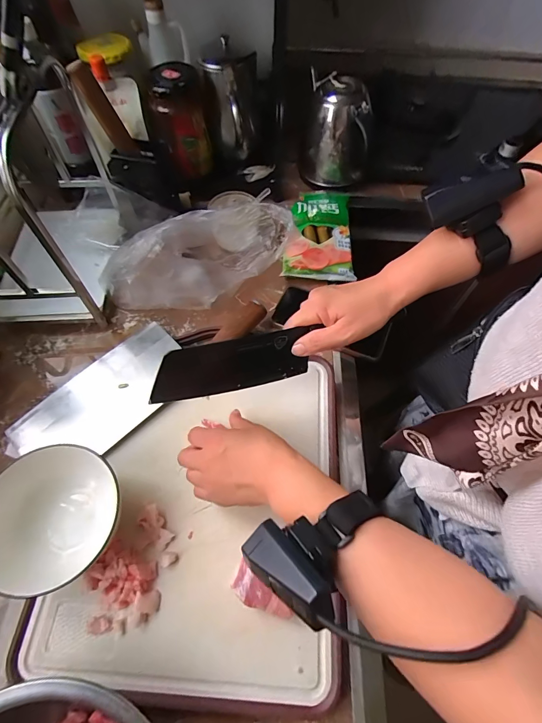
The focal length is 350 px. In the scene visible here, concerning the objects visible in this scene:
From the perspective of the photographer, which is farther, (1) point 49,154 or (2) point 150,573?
(1) point 49,154

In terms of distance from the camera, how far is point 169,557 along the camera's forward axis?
0.357 metres

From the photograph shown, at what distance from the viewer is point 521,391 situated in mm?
177

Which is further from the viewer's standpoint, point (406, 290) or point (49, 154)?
point (49, 154)

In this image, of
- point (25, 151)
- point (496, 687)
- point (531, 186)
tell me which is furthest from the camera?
point (25, 151)

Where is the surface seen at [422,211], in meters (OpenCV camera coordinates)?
(0.288, -0.287, 0.673)

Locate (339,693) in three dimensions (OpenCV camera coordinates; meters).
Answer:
(0.060, 0.293, 0.311)

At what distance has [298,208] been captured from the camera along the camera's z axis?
60.7cm

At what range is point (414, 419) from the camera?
48.8 centimetres

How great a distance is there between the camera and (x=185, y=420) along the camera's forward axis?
0.433 meters

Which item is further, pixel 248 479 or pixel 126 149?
pixel 126 149

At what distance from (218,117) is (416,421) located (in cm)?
59.1

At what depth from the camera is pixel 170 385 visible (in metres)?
0.331

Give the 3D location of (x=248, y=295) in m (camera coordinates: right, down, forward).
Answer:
(-0.035, -0.103, 0.551)

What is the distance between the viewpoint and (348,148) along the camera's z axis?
60.1cm

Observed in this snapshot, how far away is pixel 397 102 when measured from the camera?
788 millimetres

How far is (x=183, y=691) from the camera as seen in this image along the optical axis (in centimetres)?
31.2

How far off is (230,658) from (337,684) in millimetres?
98

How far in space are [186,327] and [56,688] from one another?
0.391 meters

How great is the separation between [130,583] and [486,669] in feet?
0.971

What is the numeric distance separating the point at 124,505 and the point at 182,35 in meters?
0.688

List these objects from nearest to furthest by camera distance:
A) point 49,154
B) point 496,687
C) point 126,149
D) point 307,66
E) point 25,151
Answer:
point 496,687 → point 25,151 → point 49,154 → point 126,149 → point 307,66

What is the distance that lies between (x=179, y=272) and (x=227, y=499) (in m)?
0.324
